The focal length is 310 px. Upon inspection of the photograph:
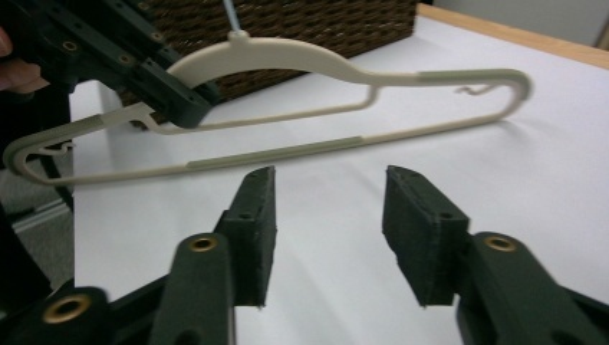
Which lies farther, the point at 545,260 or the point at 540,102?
the point at 540,102

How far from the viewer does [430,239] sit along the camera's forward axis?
73 millimetres

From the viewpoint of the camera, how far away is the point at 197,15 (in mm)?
283

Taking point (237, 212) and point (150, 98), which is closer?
point (237, 212)

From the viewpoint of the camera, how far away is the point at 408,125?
0.281 meters

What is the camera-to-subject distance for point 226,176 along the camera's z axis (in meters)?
0.258

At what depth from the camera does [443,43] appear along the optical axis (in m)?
0.397

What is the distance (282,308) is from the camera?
172 millimetres

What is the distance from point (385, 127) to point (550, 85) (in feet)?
0.567

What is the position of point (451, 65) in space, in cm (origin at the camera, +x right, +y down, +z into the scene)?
(16.8, -12.2, 35.4)

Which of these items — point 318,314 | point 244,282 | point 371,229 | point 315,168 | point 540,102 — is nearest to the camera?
point 244,282

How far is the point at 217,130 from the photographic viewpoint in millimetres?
309

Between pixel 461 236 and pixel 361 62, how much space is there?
34.7cm

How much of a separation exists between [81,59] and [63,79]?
0.013 metres

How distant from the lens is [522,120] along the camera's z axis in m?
0.269

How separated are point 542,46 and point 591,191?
0.286m

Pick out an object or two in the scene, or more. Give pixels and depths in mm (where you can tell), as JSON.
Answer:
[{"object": "whole hanger", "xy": [323, 68]}, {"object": "basket", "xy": [302, 28], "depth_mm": 338}]

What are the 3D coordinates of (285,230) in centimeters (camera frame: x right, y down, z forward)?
(-1.3, 4.0, 21.2)
